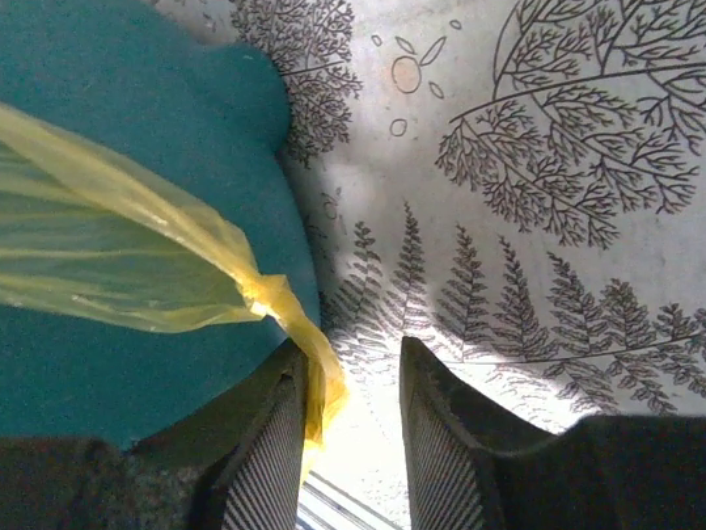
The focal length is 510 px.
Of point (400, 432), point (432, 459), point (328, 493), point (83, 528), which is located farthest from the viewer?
point (328, 493)

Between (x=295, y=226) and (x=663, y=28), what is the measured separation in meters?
0.10

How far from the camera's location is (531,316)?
128 millimetres

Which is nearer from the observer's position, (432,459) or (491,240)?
(432,459)

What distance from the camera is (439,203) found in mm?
134

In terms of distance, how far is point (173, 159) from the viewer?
4.80 inches

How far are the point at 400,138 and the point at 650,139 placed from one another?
0.06 metres

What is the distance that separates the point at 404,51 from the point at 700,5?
61mm

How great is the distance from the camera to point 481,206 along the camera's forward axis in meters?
0.12

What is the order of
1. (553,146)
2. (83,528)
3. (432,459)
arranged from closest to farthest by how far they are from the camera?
(83,528)
(432,459)
(553,146)

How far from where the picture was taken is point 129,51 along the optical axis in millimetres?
127

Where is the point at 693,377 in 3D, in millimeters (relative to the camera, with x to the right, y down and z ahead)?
(70, 23, 103)

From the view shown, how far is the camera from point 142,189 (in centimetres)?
10.3

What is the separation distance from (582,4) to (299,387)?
0.10m

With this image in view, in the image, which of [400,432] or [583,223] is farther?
[400,432]

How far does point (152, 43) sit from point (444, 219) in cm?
8.9

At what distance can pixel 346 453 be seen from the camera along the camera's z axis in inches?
9.42

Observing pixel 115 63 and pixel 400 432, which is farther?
pixel 400 432

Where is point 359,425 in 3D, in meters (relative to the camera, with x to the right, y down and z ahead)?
(0.003, 0.070, 0.219)

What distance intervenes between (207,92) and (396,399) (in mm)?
123

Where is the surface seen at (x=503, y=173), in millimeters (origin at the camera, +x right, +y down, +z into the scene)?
(34, -21, 116)

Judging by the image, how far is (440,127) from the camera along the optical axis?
0.406 ft

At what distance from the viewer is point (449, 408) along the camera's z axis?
0.09 metres
